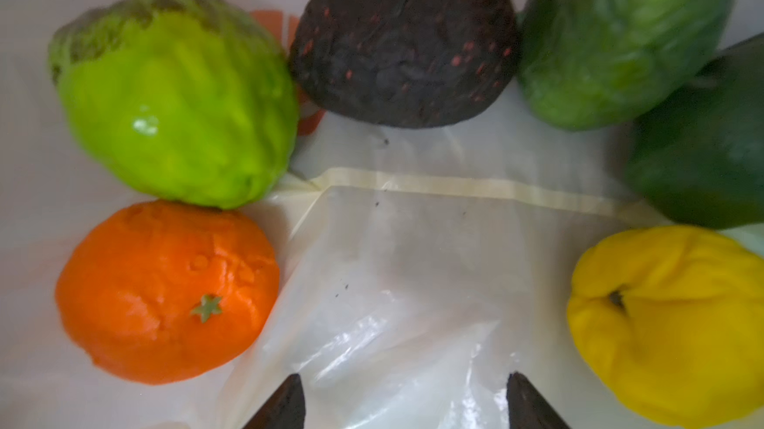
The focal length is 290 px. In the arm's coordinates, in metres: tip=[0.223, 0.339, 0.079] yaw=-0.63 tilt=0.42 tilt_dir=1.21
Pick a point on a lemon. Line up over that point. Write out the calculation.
Lemon: at (688, 326)
Spot straight below the gripper: (421, 313)
Offset right in the image: about 0.086 m
Offset up in the image: about 0.019 m (measured parallel to the ground, though from here the point appears below the landing spot)
Image right, in the arm's axes = (cos(yaw), sin(yaw)) = (cos(-0.63), sin(-0.63)) = (0.808, -0.589)
Image up, in the arm's axes = (-sin(yaw), cos(yaw)) = (0.589, 0.808)
Move = offset right * image right + offset up * image up = 0.086 * (0.808, -0.589) + 0.019 * (0.589, 0.808) = (0.081, -0.035) m
Goal = tip + move = (0.223, 0.339) + (0.081, -0.035) = (0.304, 0.304) m
Length of the move = sqrt(0.081^2 + (-0.035)^2) = 0.088 m
Lined up already (within 0.02 m)? 0.088 >= 0.02, so no
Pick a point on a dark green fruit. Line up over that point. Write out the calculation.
Dark green fruit: at (742, 135)
Spot straight below the gripper: (421, 313)
Offset right in the image: about 0.104 m
Offset up in the image: about 0.075 m
Image right, in the arm's axes = (cos(yaw), sin(yaw)) = (cos(-0.63), sin(-0.63)) = (0.808, -0.589)
Image up, in the arm's axes = (-sin(yaw), cos(yaw)) = (0.589, 0.808)
Move = offset right * image right + offset up * image up = 0.104 * (0.808, -0.589) + 0.075 * (0.589, 0.808) = (0.128, -0.001) m
Goal = tip + move = (0.223, 0.339) + (0.128, -0.001) = (0.351, 0.338) m
Length of the move = sqrt(0.128^2 + (-0.001)^2) = 0.128 m
Lined up already (within 0.02 m)? 0.128 >= 0.02, so no
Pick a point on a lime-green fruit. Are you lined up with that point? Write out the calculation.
Lime-green fruit: at (177, 109)
Spot straight below the gripper: (421, 313)
Offset right in the image: about -0.069 m
Offset up in the image: about 0.083 m
Image right, in the arm's axes = (cos(yaw), sin(yaw)) = (cos(-0.63), sin(-0.63)) = (0.808, -0.589)
Image up, in the arm's axes = (-sin(yaw), cos(yaw)) = (0.589, 0.808)
Move = offset right * image right + offset up * image up = -0.069 * (0.808, -0.589) + 0.083 * (0.589, 0.808) = (-0.007, 0.108) m
Goal = tip + move = (0.223, 0.339) + (-0.007, 0.108) = (0.216, 0.447) m
Length of the move = sqrt((-0.007)^2 + 0.108^2) = 0.108 m
Lined up (within 0.02 m)? 0.108 >= 0.02, so no
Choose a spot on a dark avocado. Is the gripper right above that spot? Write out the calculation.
Dark avocado: at (404, 45)
Spot straight below the gripper: (421, 313)
Offset right in the image: about -0.001 m
Offset up in the image: about 0.103 m
Image right, in the arm's axes = (cos(yaw), sin(yaw)) = (cos(-0.63), sin(-0.63)) = (0.808, -0.589)
Image up, in the arm's axes = (-sin(yaw), cos(yaw)) = (0.589, 0.808)
Move = offset right * image right + offset up * image up = -0.001 * (0.808, -0.589) + 0.103 * (0.589, 0.808) = (0.060, 0.084) m
Goal = tip + move = (0.223, 0.339) + (0.060, 0.084) = (0.283, 0.423) m
Length of the move = sqrt(0.060^2 + 0.084^2) = 0.103 m
Lined up (within 0.02 m)? 0.103 >= 0.02, so no
